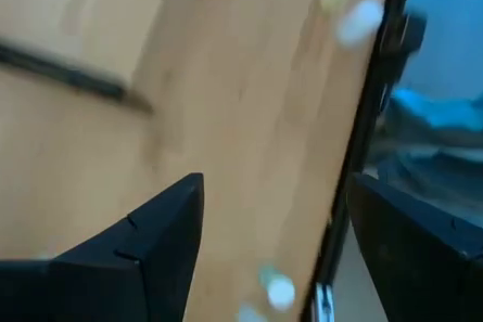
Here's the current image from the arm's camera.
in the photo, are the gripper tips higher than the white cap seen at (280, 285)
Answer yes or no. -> yes
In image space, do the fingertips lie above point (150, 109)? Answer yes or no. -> no
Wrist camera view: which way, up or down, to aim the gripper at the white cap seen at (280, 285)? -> down
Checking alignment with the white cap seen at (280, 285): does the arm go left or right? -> right
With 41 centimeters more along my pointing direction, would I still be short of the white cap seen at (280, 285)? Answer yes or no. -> no
